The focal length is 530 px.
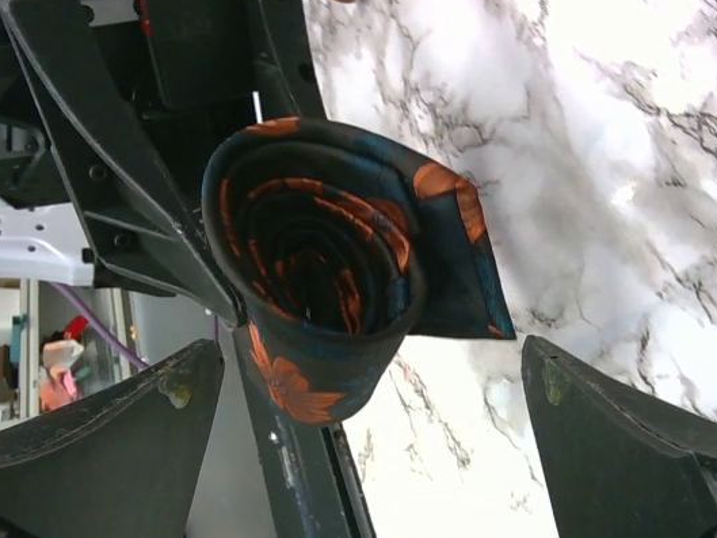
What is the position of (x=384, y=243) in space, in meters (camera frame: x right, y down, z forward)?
(0.009, -0.009, 0.187)

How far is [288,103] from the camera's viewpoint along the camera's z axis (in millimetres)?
224

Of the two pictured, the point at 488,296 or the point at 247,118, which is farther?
the point at 247,118

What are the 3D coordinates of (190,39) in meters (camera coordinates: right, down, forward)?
(-0.066, -0.091, 0.215)

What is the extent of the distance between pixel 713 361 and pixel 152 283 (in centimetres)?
21.5

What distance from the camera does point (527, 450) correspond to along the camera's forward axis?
257mm

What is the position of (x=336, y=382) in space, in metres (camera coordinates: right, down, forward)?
(-0.007, 0.037, 0.173)

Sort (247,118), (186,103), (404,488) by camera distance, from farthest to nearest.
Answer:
(404,488), (247,118), (186,103)

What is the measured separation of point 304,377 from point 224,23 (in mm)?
148

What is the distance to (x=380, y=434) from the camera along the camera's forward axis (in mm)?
363

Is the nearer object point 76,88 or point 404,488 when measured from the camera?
point 76,88

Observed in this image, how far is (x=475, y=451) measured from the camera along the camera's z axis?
0.940ft

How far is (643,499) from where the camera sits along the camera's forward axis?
0.076 metres

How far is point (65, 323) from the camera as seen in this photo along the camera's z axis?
2061mm

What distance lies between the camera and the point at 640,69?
0.211 metres

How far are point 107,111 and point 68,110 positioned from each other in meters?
0.011

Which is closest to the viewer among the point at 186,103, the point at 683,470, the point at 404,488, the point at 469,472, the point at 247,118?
the point at 683,470

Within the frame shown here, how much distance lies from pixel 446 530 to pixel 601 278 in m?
0.177

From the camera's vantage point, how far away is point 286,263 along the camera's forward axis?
19.2 centimetres

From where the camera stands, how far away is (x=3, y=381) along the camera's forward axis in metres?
2.032

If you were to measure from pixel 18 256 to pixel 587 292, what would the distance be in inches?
16.36

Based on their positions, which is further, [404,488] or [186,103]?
[404,488]

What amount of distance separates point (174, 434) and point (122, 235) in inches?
5.08
